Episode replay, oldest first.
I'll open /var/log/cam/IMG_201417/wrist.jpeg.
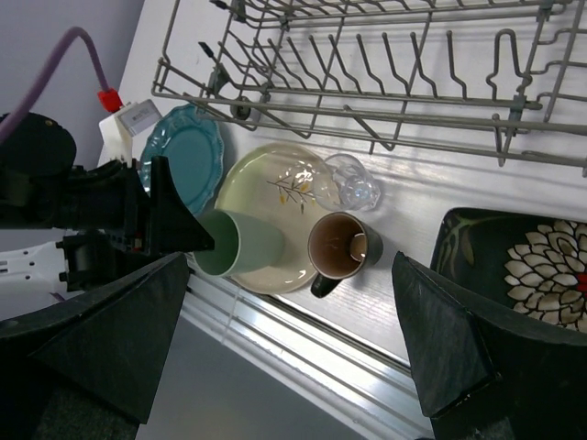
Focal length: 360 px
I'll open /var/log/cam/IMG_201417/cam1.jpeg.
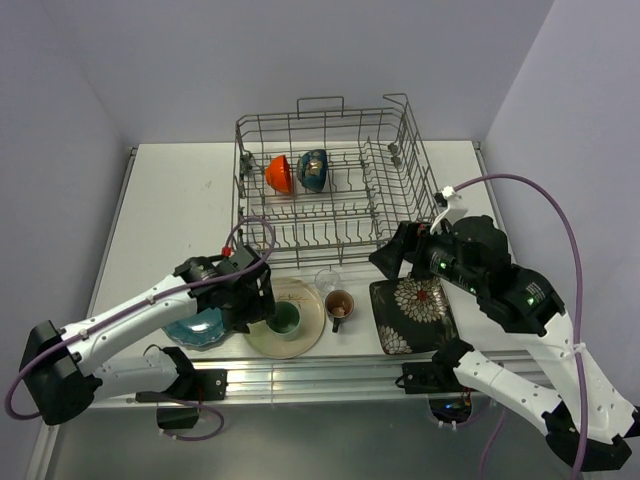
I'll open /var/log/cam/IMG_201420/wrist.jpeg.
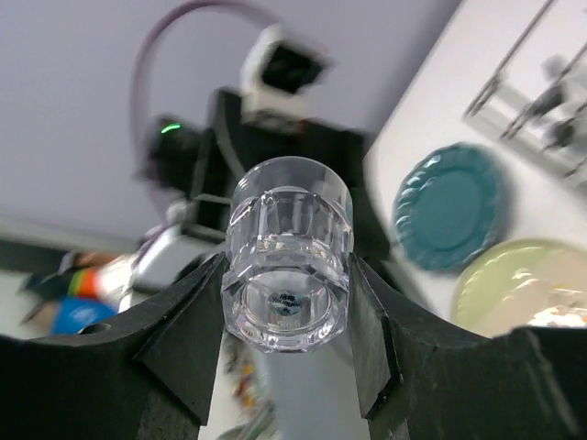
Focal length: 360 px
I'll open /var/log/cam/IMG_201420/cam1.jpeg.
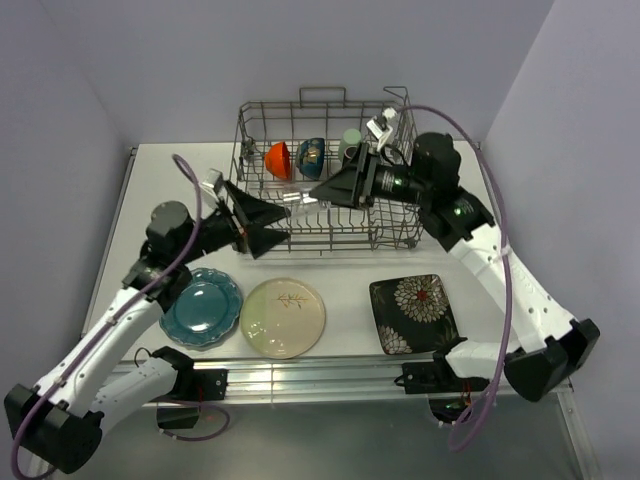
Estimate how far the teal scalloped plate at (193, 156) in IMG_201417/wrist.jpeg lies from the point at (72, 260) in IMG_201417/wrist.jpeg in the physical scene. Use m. 0.237m
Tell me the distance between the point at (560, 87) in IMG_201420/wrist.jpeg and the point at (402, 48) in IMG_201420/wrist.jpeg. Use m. 0.394m
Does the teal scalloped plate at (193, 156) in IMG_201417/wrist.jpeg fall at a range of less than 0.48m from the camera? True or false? false
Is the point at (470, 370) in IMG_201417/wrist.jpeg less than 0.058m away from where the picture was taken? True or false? false
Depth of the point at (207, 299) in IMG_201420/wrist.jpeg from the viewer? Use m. 0.118m
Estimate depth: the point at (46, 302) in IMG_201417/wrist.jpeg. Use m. 0.785m
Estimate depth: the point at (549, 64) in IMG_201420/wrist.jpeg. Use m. 0.487m
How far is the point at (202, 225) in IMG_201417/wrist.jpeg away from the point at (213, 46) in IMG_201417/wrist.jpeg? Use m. 0.371m
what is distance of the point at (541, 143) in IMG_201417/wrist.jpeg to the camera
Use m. 0.355m
